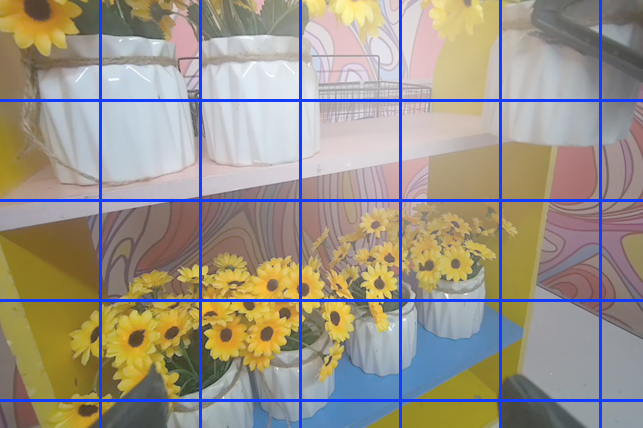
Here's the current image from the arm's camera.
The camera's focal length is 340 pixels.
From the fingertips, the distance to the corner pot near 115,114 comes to 19 cm.
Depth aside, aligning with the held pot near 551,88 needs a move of 13 cm to the right and 5 cm up.
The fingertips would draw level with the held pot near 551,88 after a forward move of 15 cm.
